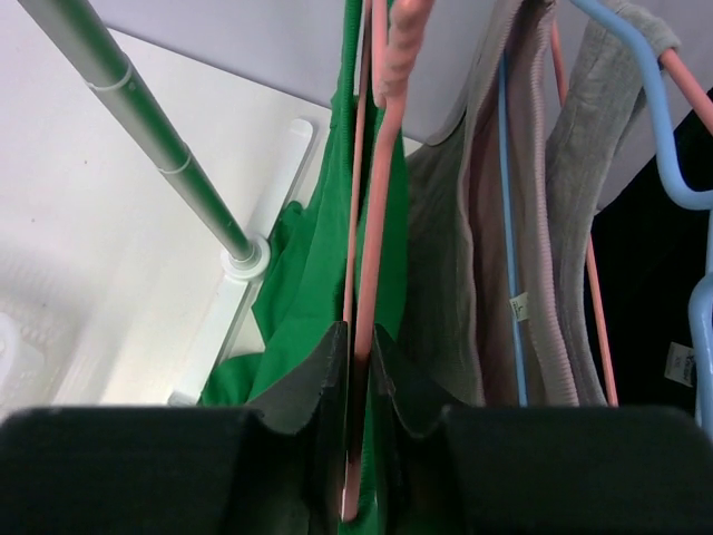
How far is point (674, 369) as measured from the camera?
0.785ft

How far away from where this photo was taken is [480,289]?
246 millimetres

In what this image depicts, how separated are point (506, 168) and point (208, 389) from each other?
1.248 ft

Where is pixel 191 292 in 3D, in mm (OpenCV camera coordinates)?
(-196, 23, 503)

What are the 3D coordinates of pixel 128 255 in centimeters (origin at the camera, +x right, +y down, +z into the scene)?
(-27.4, -2.0, 51.1)

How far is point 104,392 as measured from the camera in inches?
18.64

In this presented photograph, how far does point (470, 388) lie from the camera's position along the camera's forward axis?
23.7cm

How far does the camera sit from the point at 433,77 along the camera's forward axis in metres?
0.443

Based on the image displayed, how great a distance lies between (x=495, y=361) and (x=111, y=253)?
1.530 ft

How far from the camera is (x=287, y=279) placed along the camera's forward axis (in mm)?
488

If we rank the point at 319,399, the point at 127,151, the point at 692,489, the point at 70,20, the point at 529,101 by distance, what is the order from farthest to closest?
the point at 127,151, the point at 529,101, the point at 70,20, the point at 319,399, the point at 692,489

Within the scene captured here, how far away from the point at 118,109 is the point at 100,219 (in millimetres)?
378

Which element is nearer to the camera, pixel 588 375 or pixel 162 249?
pixel 588 375

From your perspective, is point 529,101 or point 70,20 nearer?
point 70,20

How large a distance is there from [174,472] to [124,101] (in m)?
0.212

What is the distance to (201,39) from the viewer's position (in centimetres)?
53.5

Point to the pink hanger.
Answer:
(378, 223)

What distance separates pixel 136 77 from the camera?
0.194m
